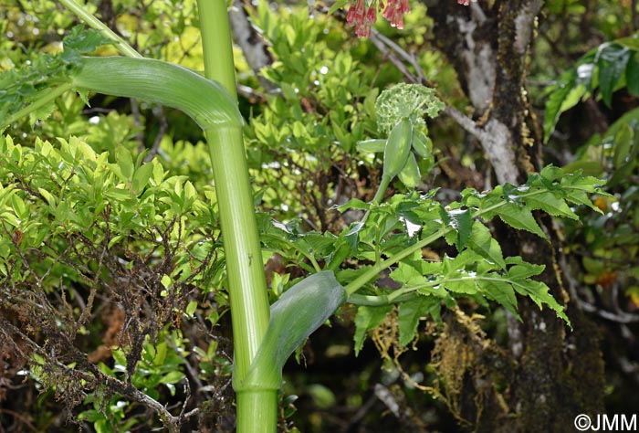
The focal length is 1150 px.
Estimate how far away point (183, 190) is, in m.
0.898
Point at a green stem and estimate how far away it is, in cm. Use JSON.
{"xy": [392, 260], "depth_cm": 81.8}
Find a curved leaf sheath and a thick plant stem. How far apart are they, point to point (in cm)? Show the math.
Curved leaf sheath: pixel (159, 88), depth ~ 74.7 cm
Thick plant stem: pixel (239, 244), depth ~ 76.9 cm
Difference in the image plane ~ 11.3 cm
Depth difference = 76.9 - 74.7 = 2.2 cm
Distance = sqrt(difference in the image plane**2 + depth difference**2) = sqrt(11.3**2 + 2.2**2) = 11.5 cm
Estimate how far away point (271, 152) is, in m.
1.202
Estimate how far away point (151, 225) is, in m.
0.889
